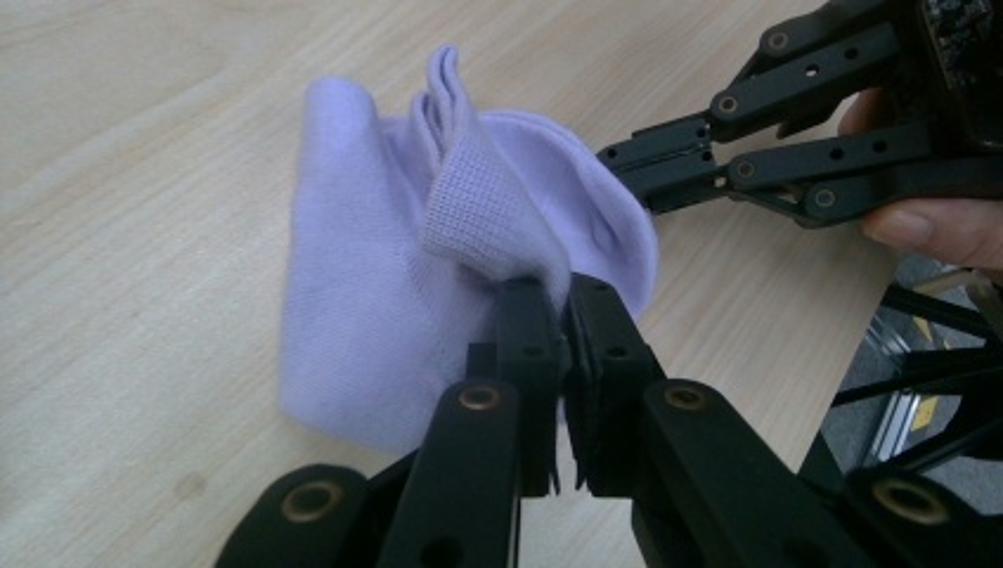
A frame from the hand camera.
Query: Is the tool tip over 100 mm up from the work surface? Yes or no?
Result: no
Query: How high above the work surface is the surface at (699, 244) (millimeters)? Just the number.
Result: 0
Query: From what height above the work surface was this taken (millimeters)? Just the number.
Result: 146
